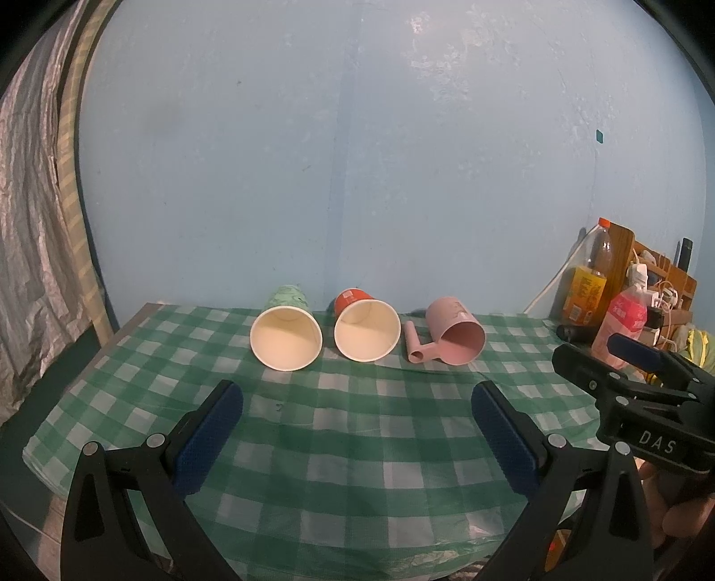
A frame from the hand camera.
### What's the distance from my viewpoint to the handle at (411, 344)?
38.7 centimeters

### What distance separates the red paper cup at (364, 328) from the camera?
41.1 centimeters

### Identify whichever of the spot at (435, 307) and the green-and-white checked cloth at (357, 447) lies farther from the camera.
the spot at (435, 307)

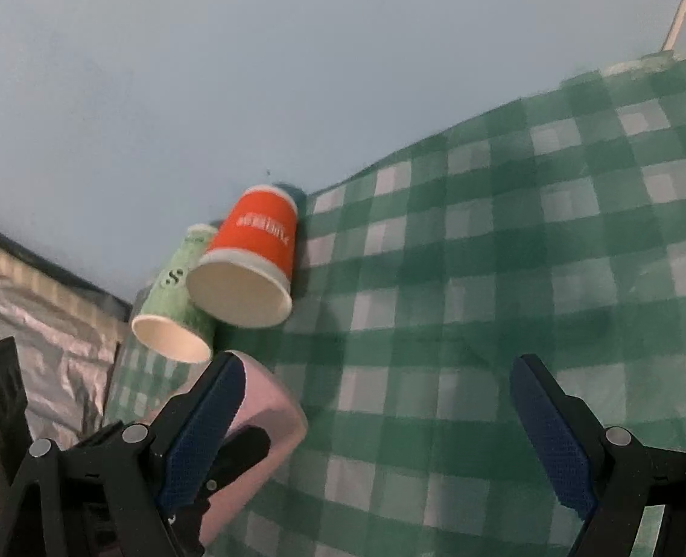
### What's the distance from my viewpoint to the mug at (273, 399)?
18.2 centimeters

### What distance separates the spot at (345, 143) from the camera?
31.3 centimeters

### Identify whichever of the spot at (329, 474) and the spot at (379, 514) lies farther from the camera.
the spot at (329, 474)

